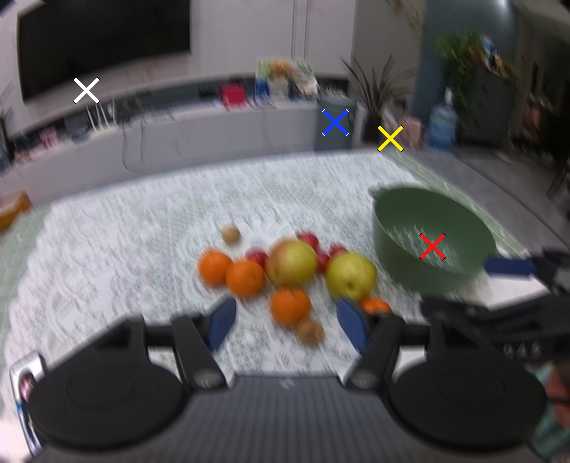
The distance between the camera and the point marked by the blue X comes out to 1.495 m.
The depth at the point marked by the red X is 0.409 m.
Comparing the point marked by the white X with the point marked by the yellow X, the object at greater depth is the point marked by the yellow X.
